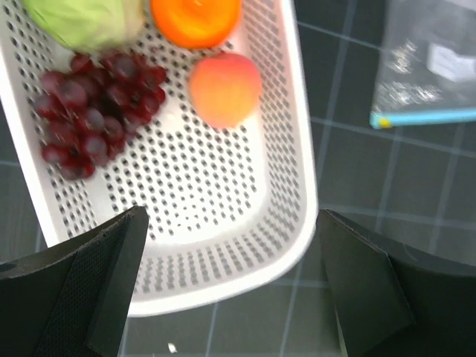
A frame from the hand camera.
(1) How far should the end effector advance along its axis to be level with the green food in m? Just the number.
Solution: 0.162
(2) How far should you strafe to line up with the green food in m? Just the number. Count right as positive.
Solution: -0.119
